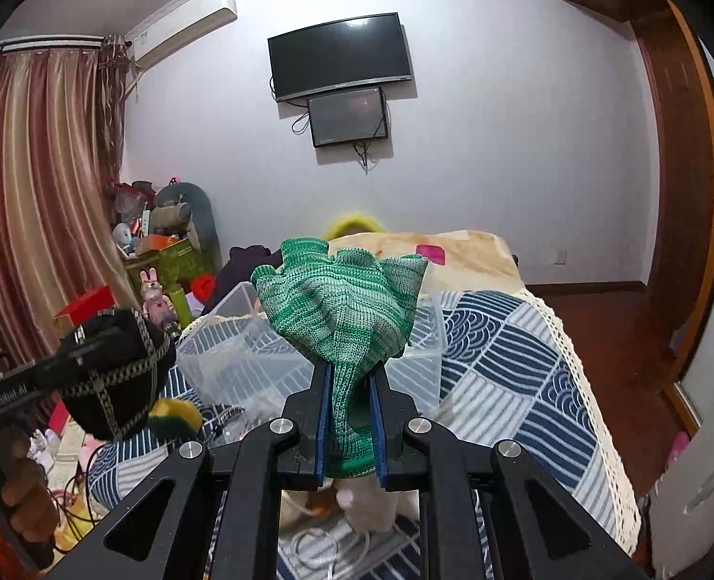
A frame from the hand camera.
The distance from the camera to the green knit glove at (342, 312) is 11 centimetres.
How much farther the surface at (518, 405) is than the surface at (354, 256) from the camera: 7 centimetres.
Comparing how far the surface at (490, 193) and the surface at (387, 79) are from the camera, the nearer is the surface at (387, 79).
